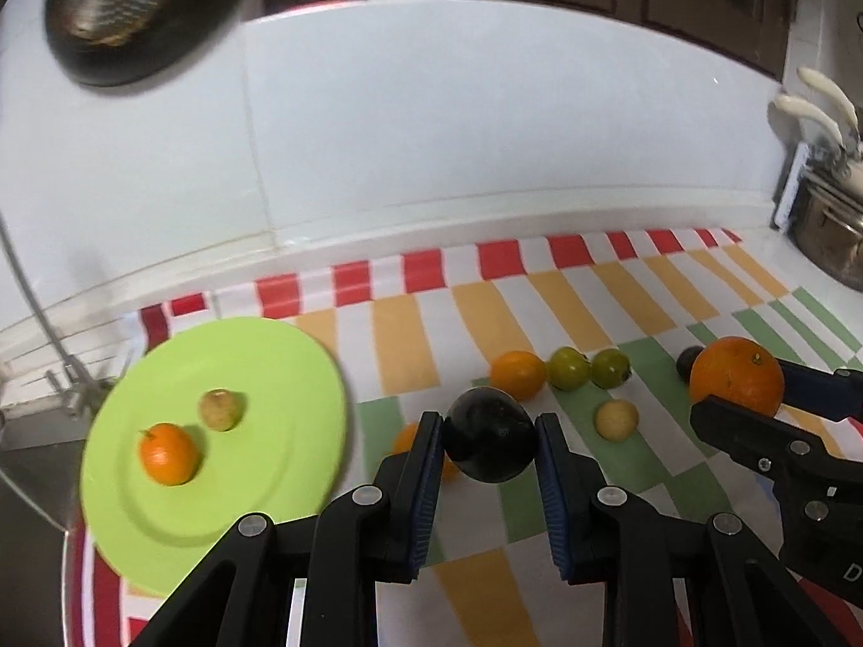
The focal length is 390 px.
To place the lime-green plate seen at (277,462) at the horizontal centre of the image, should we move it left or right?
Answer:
Right
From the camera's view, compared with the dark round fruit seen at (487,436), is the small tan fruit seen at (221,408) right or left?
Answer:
Left
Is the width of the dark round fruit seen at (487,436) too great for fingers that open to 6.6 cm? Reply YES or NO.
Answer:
NO
